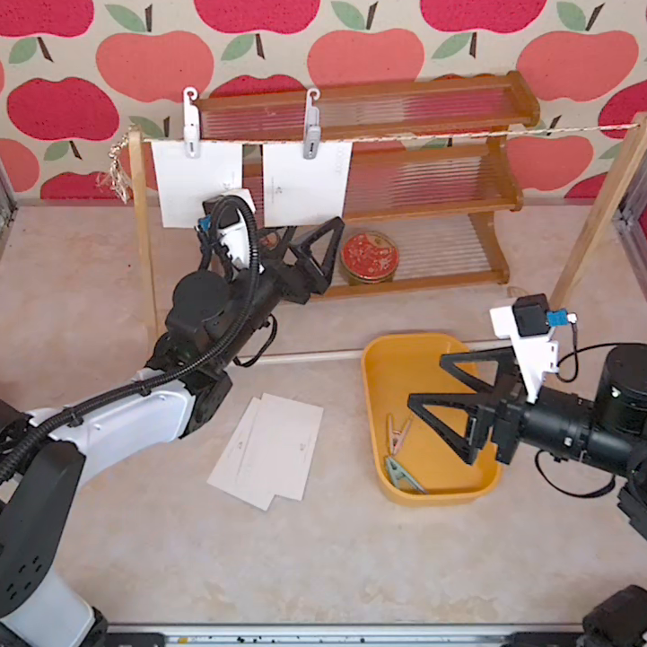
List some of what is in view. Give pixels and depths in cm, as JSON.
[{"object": "teal clothespin", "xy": [396, 473], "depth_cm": 89.0}, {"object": "red lid tin", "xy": [367, 257], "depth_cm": 110.2}]
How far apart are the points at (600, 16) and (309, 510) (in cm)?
84.5
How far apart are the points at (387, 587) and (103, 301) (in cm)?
61.9
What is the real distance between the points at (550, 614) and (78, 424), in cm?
63.2
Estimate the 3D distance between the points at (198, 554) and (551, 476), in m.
0.49
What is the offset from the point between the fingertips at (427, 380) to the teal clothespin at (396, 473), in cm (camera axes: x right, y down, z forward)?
0.6, 16.5, 22.0
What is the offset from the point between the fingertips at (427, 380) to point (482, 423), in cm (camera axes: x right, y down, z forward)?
2.7, 2.1, -9.5
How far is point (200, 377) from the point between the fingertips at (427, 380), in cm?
23.3
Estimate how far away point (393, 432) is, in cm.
93.2
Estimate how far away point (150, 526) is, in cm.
87.4
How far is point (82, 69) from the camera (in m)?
1.06
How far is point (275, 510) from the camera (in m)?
0.87
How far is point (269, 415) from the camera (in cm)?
95.9
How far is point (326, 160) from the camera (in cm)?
69.6
